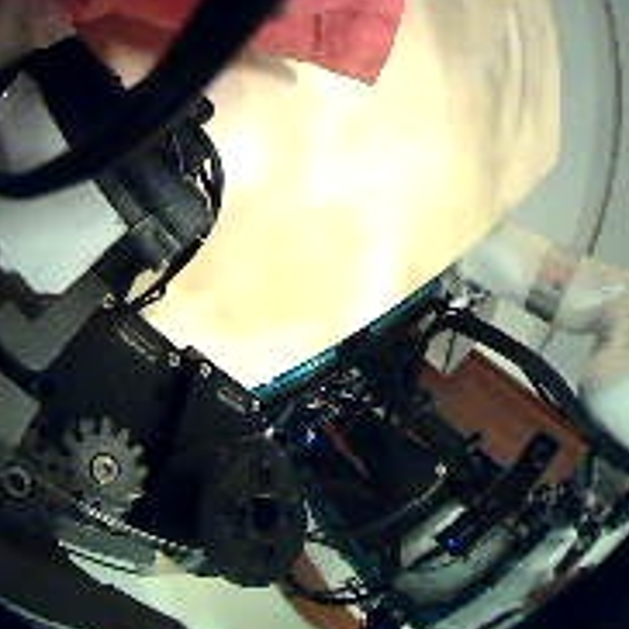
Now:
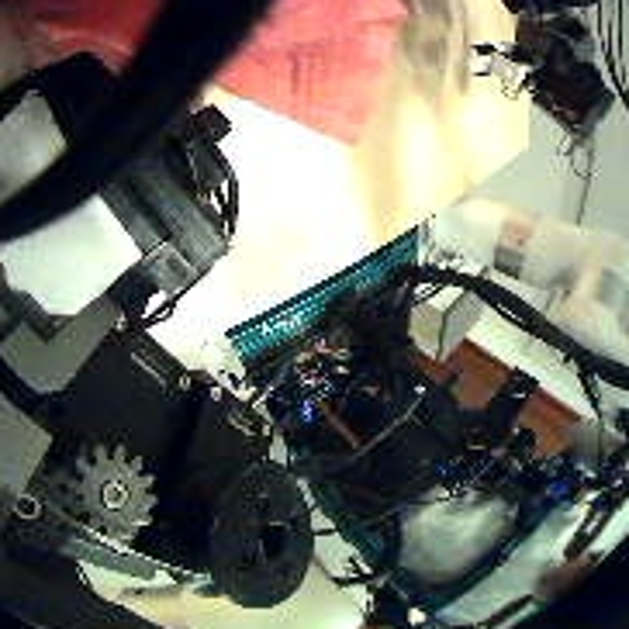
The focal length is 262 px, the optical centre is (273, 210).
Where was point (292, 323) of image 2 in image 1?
[304, 371]
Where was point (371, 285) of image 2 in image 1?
[387, 324]
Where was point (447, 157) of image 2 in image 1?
[488, 185]
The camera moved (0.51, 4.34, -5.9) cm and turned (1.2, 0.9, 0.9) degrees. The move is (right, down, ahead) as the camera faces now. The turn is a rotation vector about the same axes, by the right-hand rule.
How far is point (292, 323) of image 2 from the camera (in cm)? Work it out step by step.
In image 1: (304, 371)
Lens distortion: too large to triangulate
Depth ≈ 32.3 cm
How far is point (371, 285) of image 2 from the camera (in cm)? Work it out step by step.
In image 1: (387, 324)
Lens distortion: too large to triangulate
Depth ≈ 37.1 cm
